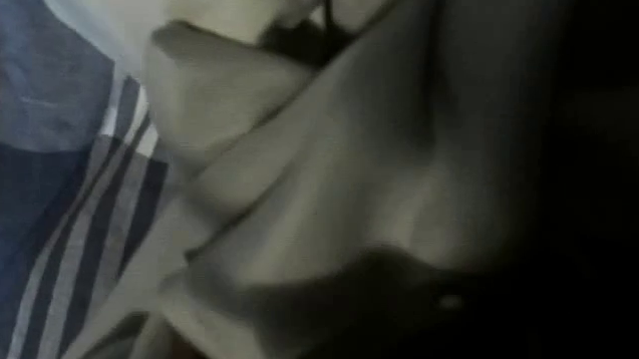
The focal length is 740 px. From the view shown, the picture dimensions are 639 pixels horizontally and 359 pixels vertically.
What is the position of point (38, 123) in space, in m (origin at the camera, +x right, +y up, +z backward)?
(-0.075, 0.015, -0.211)

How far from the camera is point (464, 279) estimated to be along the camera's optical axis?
12.5 centimetres

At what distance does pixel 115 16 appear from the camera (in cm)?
14.0

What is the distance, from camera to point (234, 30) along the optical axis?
144 mm

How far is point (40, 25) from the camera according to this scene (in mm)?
203

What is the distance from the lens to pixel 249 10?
141mm

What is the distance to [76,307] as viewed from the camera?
22.5 cm

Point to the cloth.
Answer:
(364,155)

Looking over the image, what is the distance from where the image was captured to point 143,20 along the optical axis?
0.462ft

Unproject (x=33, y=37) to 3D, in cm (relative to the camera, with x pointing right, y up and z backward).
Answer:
(-7.4, 3.7, -20.4)

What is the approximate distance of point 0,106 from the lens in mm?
209
